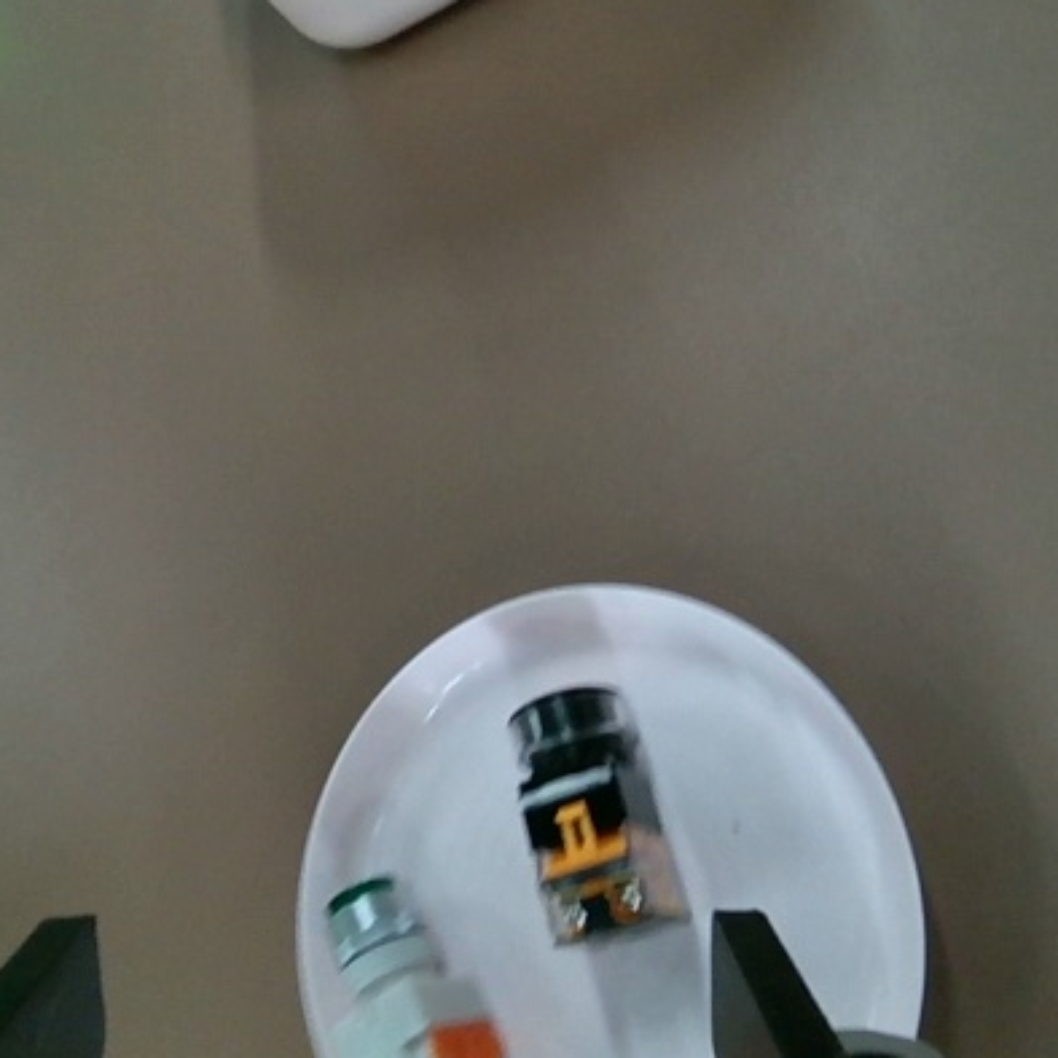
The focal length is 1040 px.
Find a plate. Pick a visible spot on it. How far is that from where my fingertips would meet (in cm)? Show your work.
Where the fingertips would meet: at (405, 930), depth ≈ 16.4 cm
Plate: at (780, 814), depth ≈ 28.4 cm
Ahead = object depth - fingertip depth = 28.4 - 16.4 = 12.0 cm
Right of the fingertips ≈ 9.4 cm
Down from the fingertips ≈ 1.2 cm
Distance = √(ahead² + right² + down²) = √(12.0² + 9.4² + 1.2²) = 15.3 cm
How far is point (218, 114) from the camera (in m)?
0.521
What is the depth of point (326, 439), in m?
0.417
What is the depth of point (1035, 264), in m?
0.302
